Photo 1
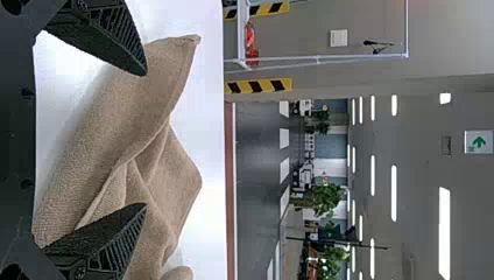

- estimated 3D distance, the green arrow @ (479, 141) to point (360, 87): 1.44 meters
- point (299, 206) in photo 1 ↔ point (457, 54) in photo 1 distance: 6.63 meters
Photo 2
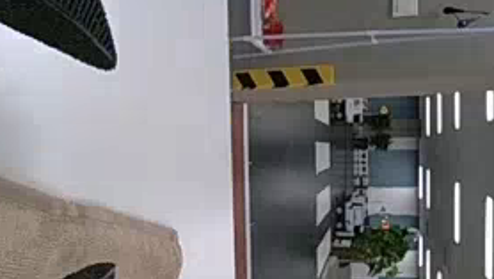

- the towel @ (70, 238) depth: 0.27 meters
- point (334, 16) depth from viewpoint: 2.05 meters
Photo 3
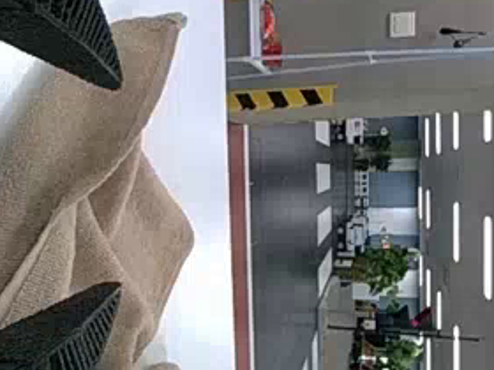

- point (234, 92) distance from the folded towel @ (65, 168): 1.99 meters
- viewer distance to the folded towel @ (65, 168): 0.27 meters
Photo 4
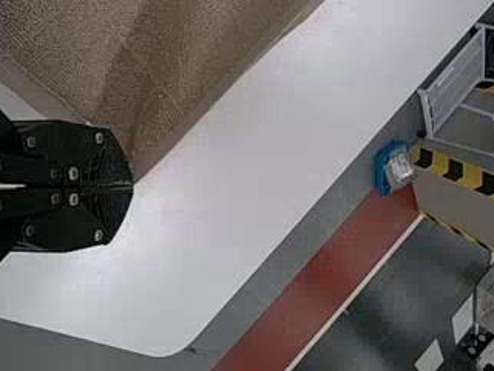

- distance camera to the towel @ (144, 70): 0.25 meters
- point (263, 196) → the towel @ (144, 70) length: 0.19 meters
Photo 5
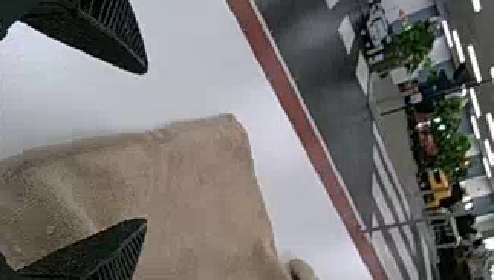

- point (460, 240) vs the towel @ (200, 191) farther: point (460, 240)
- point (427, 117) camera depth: 9.43 meters
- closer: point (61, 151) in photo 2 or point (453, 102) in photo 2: point (61, 151) in photo 2
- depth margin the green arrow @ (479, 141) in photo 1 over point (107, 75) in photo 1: 2.17 meters
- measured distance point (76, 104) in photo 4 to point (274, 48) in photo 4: 0.18 meters
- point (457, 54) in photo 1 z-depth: 1.70 meters
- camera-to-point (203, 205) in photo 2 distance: 0.49 meters
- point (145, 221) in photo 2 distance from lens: 0.37 meters
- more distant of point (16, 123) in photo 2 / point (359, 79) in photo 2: point (359, 79) in photo 2
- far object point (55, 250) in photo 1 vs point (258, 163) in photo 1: point (258, 163) in photo 1
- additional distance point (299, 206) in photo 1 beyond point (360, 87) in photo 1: 5.68 meters
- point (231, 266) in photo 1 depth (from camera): 3.02 meters
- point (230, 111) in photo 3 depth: 2.27 meters
